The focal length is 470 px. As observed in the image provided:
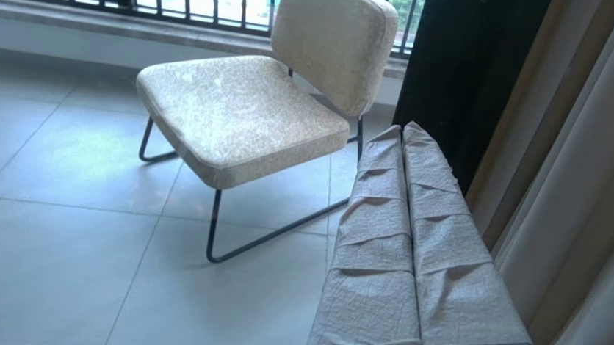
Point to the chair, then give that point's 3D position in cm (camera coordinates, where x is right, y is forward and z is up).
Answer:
(258, 104), at (-14.7, 156.5, 21.8)

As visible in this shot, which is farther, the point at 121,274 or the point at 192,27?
the point at 192,27

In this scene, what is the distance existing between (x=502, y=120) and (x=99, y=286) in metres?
1.276

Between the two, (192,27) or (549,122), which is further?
(192,27)

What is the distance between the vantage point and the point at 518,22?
0.520 metres

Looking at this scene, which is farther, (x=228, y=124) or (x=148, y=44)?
(x=148, y=44)

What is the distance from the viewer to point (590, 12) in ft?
1.386

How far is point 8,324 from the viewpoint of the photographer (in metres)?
1.356

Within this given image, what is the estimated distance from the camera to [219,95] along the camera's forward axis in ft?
5.144

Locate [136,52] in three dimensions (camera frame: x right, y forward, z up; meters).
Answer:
(-0.723, 2.160, 0.521)

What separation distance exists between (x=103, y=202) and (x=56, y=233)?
0.543 ft

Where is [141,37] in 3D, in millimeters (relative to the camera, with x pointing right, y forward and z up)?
(-692, 2117, 574)

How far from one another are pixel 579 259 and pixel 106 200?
157.7 centimetres

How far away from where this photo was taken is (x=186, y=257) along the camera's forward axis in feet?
5.072

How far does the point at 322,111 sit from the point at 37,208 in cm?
97.4

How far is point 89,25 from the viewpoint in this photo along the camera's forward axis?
2097 mm

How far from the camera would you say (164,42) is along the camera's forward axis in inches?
83.37

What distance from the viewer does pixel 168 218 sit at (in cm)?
165.2
